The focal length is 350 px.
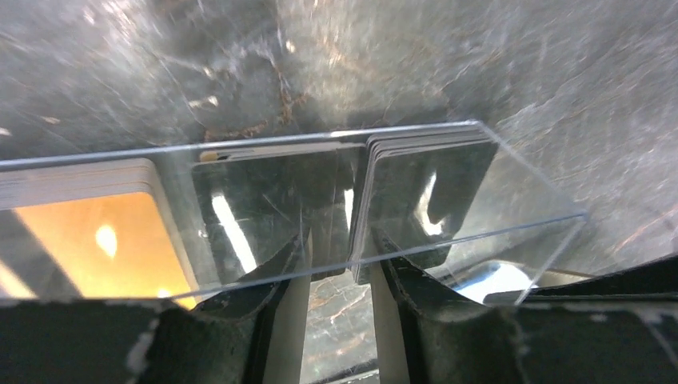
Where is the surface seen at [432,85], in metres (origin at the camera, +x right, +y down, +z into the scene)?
(0.035, -0.043, 0.138)

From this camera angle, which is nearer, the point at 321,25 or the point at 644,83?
the point at 321,25

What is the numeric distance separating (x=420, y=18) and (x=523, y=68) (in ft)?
0.190

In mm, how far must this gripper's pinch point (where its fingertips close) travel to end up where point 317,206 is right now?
19

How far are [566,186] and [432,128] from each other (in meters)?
0.127

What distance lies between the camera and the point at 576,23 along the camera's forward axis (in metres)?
0.139

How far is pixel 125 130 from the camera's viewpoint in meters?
0.114

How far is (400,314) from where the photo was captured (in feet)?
0.228

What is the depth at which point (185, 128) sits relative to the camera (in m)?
0.120

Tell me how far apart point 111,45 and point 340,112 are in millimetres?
75

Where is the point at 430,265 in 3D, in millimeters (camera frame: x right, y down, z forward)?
(58, 48, 233)

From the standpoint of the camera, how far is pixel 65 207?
0.107m

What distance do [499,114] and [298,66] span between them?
9.8 cm

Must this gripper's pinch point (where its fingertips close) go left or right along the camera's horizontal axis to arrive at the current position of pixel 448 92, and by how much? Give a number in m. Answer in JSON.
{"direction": "right", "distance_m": 0.045}

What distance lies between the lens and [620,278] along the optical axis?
0.454 ft

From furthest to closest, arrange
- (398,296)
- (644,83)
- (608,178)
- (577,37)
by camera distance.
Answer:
(608,178) > (644,83) > (577,37) > (398,296)

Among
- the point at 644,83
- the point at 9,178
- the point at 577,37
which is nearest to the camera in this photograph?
the point at 9,178

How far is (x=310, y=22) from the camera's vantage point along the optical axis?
0.356 ft

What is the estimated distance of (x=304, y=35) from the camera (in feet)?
0.364

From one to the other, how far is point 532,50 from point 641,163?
15.7 cm

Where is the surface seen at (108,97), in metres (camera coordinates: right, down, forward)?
(-0.073, -0.030, 0.105)

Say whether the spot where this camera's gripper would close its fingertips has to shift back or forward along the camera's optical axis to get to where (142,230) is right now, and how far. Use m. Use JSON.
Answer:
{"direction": "back", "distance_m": 0.027}

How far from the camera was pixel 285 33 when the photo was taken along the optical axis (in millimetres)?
109

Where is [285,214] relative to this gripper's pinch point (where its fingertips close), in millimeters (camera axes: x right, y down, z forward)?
(-25, -9, 8)

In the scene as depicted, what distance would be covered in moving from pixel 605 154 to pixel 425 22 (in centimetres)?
16.3

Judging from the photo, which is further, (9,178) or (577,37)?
(577,37)

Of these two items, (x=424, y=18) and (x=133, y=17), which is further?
(x=424, y=18)
